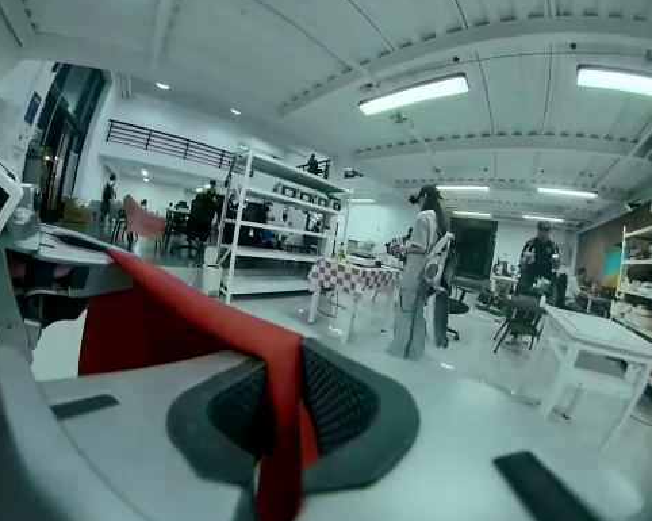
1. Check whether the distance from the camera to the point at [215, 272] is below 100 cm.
No
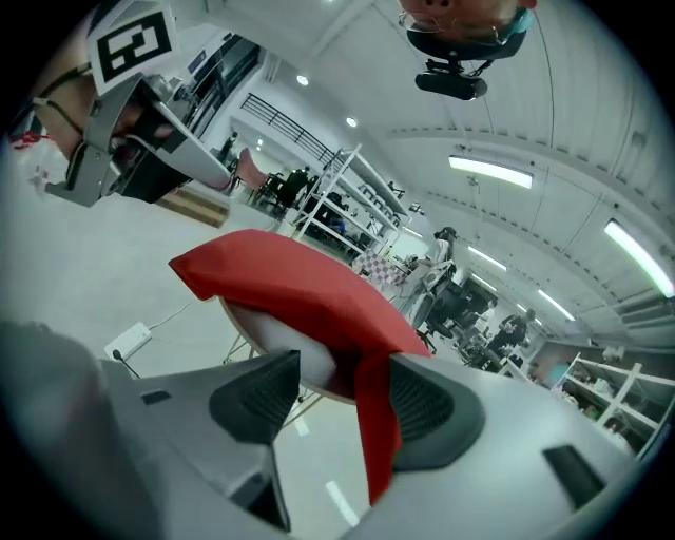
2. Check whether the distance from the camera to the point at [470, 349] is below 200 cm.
No
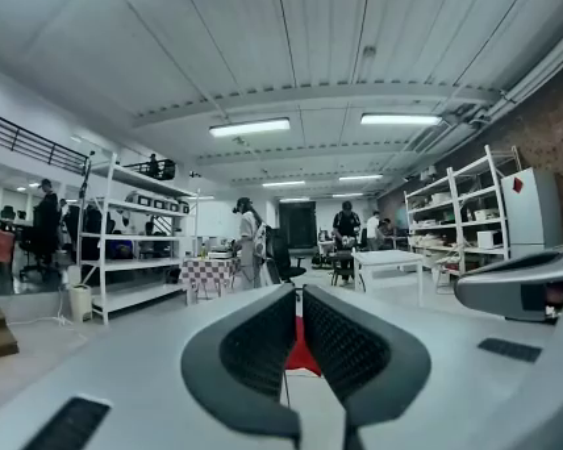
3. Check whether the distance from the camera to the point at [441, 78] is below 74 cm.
No
